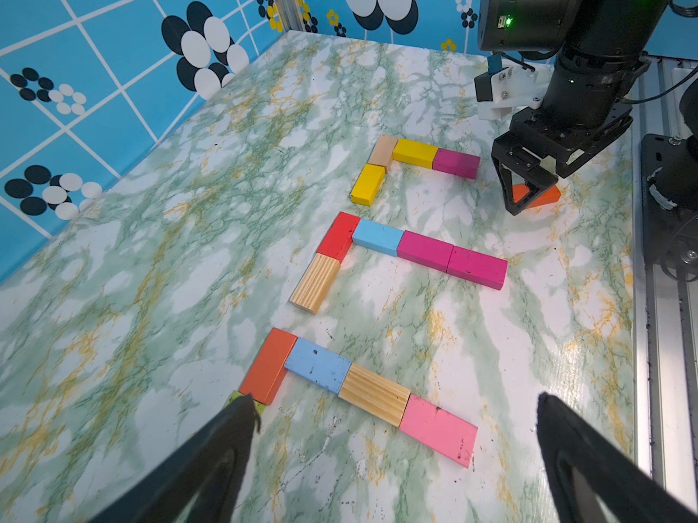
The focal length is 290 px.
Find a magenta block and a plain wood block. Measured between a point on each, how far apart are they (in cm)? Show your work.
Magenta block: at (478, 267), depth ≈ 31.7 cm
Plain wood block: at (368, 391), depth ≈ 26.4 cm
Difference in the image plane ≈ 15.3 cm
Depth difference = 31.7 − 26.4 = 5.3 cm
Total distance = √(difference in the image plane² + depth difference²) = √(15.3² + 5.3²) = 16.2 cm
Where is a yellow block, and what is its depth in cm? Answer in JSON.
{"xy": [371, 178], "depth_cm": 39.9}
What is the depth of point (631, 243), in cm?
33.5
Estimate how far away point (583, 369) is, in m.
0.273
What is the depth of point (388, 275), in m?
0.338
